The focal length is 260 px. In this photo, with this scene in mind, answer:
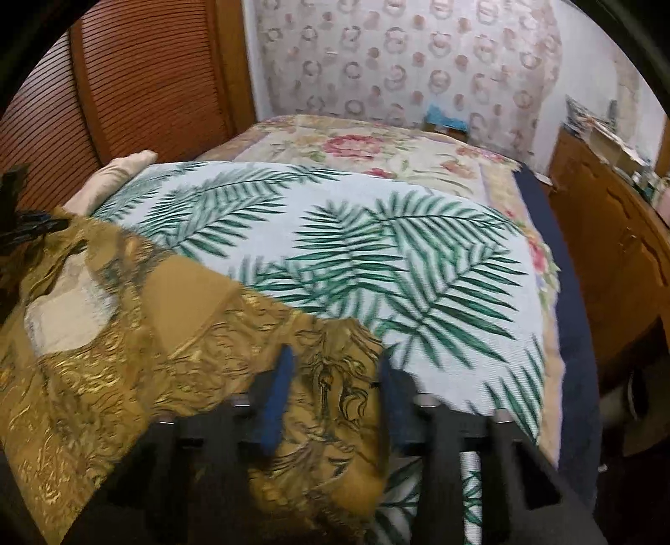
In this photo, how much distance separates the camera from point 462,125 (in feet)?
4.327

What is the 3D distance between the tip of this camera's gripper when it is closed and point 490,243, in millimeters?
134

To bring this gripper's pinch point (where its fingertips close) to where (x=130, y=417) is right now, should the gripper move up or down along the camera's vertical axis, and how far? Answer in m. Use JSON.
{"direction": "down", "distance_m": 0.027}

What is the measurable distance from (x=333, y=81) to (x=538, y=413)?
6.759 ft

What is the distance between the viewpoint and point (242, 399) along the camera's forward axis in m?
0.076

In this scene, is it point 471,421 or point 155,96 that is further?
point 155,96

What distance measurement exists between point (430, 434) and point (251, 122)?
212.4cm

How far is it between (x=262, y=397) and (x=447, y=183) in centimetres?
94.0

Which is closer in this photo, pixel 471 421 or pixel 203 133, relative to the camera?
pixel 471 421

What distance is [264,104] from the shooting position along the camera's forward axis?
1763 millimetres

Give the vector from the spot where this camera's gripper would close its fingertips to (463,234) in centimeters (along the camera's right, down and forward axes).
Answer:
(9.0, -7.3, 4.2)

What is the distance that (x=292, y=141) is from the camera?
105.0 centimetres

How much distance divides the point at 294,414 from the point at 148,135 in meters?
1.097

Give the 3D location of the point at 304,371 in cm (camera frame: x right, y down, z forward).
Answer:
(-1.2, 3.5, 10.5)

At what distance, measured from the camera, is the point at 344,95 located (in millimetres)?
1538

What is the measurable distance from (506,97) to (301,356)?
1.920 meters

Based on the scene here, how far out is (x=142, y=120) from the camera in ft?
2.061

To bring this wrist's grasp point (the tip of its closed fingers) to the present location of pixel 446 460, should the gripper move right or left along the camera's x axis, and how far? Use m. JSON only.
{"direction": "right", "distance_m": 0.026}

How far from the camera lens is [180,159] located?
887 millimetres

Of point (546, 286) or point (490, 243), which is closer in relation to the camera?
point (490, 243)

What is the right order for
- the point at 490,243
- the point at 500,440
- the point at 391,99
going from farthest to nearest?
the point at 391,99
the point at 490,243
the point at 500,440

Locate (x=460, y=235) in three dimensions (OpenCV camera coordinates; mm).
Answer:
(88, -36, 170)

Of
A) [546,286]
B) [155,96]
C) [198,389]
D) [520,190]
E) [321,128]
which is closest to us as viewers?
[198,389]

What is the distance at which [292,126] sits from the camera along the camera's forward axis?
1.165 meters

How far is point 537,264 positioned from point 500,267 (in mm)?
538

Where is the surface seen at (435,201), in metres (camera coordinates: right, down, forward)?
(0.081, -0.069, 0.197)

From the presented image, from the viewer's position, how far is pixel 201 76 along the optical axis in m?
0.775
